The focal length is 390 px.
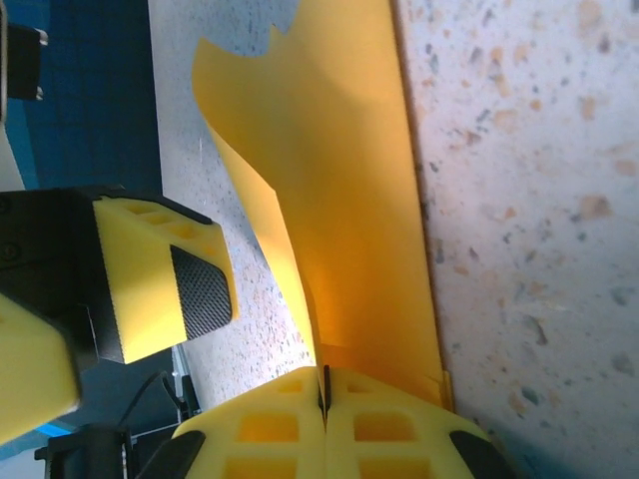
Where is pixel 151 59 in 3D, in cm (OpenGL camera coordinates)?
(-24.8, 26.9, -56.5)

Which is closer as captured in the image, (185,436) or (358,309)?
(185,436)

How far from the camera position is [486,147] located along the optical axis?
62 mm

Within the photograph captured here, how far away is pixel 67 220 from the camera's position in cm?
13.8

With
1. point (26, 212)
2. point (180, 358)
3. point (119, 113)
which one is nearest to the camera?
point (26, 212)

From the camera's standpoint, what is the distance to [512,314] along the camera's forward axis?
0.061 meters

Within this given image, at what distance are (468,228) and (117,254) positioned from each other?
109 mm

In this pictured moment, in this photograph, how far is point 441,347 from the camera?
7.6 centimetres

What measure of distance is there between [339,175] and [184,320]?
6.4 centimetres

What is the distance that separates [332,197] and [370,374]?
4.5cm

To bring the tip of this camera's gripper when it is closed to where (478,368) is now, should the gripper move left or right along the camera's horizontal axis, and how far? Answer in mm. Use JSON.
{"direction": "right", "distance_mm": 26}

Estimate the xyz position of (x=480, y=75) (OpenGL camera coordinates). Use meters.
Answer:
(0.025, 0.027, -0.061)

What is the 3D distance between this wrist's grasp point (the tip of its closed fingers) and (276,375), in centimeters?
8.6

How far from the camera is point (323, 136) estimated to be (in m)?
0.102

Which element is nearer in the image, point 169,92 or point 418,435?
point 418,435

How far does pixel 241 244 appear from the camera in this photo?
204 millimetres

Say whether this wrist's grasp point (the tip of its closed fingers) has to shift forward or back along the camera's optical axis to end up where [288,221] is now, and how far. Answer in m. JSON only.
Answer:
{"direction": "forward", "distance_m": 0.021}

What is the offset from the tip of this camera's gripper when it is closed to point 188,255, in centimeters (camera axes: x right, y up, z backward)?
(-3.9, 3.1, -1.7)

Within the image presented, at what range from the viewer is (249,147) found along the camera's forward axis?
0.139 m

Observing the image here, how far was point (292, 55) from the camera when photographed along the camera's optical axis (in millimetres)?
112

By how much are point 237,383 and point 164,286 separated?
153 mm

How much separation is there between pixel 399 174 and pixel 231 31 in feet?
0.483

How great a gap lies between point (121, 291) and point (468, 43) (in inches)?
4.81

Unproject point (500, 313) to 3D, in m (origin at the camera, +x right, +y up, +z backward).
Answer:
(0.029, -0.011, -0.062)

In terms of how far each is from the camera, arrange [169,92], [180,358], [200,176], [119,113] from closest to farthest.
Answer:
[200,176], [169,92], [119,113], [180,358]

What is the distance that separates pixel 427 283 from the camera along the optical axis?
7.6 cm

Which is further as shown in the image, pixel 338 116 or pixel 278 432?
pixel 338 116
